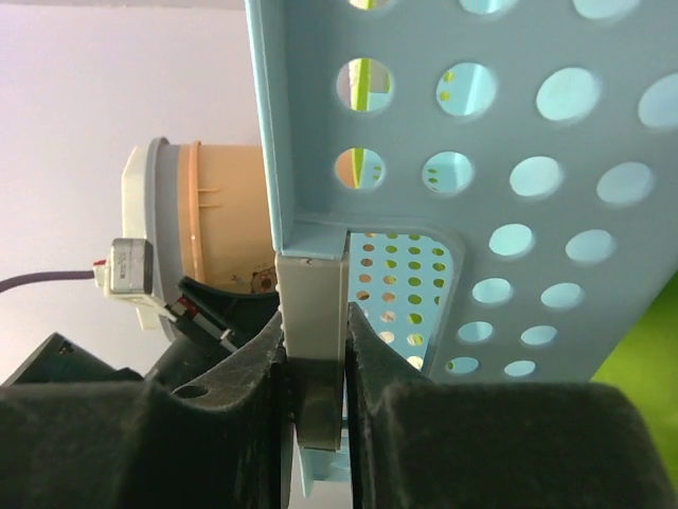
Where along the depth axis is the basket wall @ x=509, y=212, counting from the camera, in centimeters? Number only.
10.1
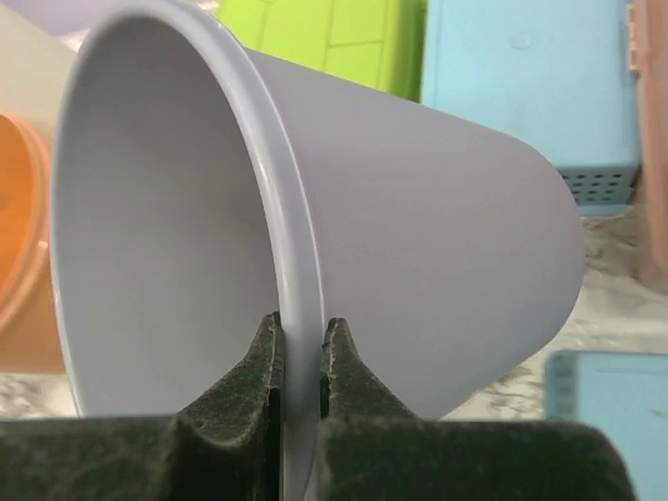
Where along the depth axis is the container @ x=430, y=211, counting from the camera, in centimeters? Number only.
17.9
